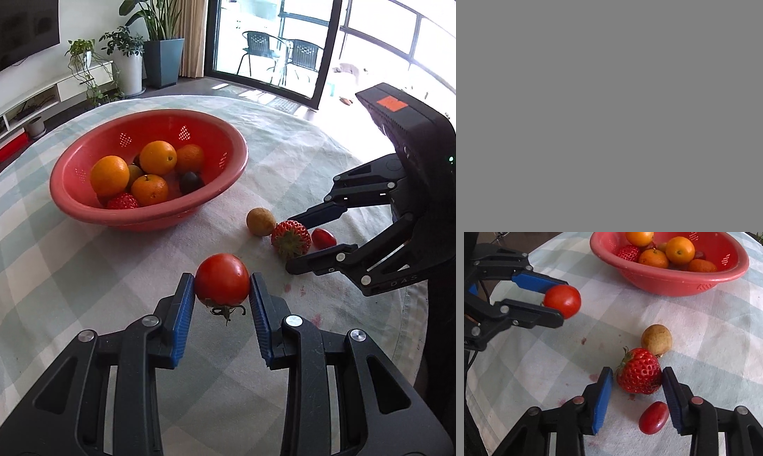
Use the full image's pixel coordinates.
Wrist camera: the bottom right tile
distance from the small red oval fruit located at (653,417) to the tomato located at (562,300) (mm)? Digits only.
111
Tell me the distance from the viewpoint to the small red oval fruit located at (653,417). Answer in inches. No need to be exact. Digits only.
4
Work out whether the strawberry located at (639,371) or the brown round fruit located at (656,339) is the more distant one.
brown round fruit
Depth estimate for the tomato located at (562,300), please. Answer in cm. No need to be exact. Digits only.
11
